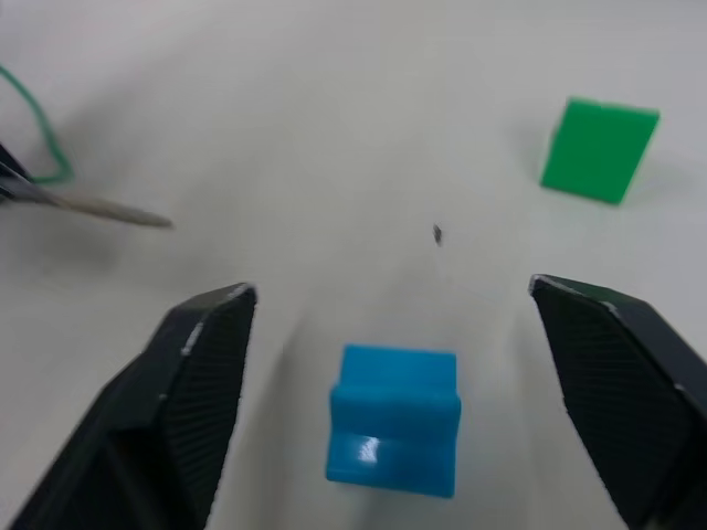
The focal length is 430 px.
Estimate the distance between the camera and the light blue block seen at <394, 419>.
10.1 centimeters
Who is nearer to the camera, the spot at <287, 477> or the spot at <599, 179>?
the spot at <287, 477>
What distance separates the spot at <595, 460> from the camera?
7.6 centimeters
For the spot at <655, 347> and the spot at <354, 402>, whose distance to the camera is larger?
the spot at <354, 402>
